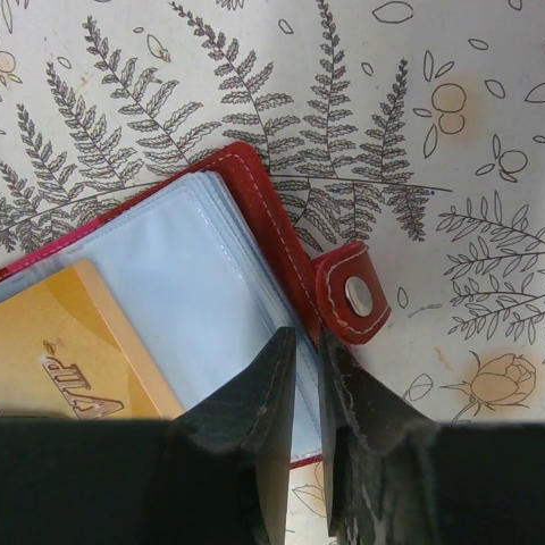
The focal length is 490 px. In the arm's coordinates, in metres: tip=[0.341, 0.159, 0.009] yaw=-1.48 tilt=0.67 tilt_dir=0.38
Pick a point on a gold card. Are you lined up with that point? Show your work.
Gold card: pixel (51, 352)
Where the gripper would land, going straight down: (307, 336)
Gap right in the image ≈ -0.087 m
Gap up in the image ≈ -0.010 m
Image right, in the arm's axes = (cos(yaw), sin(yaw)) = (cos(-1.48), sin(-1.48)) = (0.091, -0.996)
Image up, in the arm's axes = (-sin(yaw), cos(yaw)) = (0.996, 0.091)
Move = gap right × image right + gap up × image up = -0.087 × (0.091, -0.996) + (-0.010) × (0.996, 0.091) = (-0.018, 0.086) m
Target = tip + move = (0.341, 0.159) + (-0.018, 0.086) = (0.323, 0.245) m
Distance to move = √((-0.018)² + 0.086²) = 0.088 m
Lined up (within 0.02 m)? 0.088 ≥ 0.02, so no
